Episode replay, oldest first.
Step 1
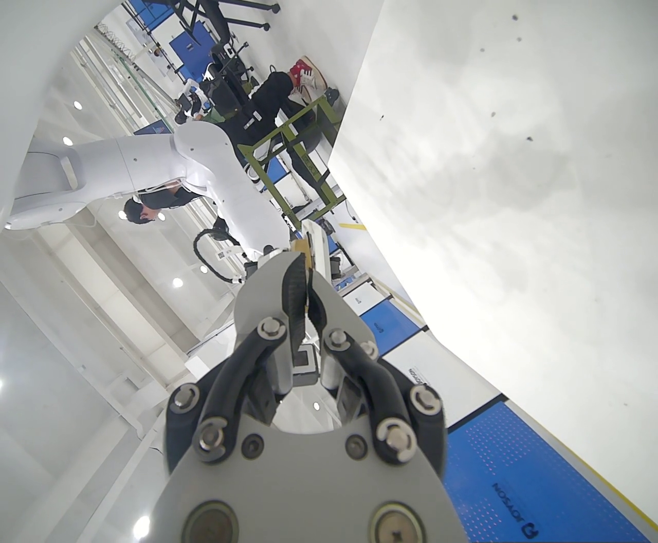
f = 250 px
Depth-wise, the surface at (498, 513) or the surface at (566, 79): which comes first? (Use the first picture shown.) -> surface at (566, 79)
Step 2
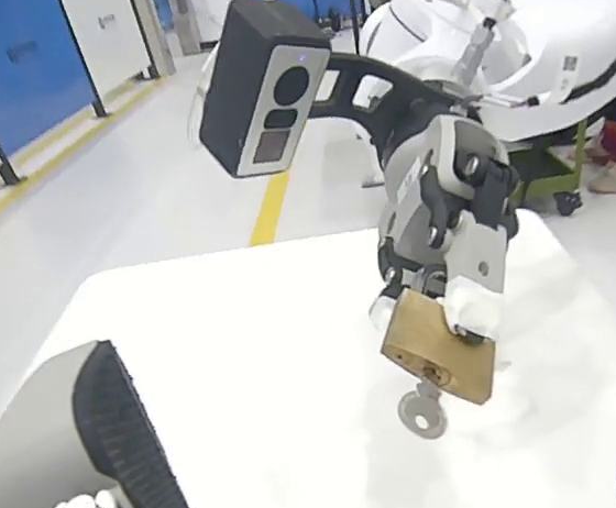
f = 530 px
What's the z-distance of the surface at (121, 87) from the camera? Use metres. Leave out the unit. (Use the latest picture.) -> 4.88
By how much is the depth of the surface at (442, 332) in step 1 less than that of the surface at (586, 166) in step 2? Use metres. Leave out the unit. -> 1.46
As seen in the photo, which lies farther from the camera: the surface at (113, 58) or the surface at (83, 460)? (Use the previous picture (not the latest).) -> surface at (113, 58)
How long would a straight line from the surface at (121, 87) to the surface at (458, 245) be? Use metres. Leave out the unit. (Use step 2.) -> 5.09
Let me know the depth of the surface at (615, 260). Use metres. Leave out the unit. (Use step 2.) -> 1.59
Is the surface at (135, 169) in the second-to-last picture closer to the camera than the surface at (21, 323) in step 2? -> yes
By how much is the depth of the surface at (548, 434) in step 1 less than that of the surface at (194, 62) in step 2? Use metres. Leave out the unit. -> 3.84
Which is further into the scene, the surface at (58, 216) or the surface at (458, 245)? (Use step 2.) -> surface at (58, 216)
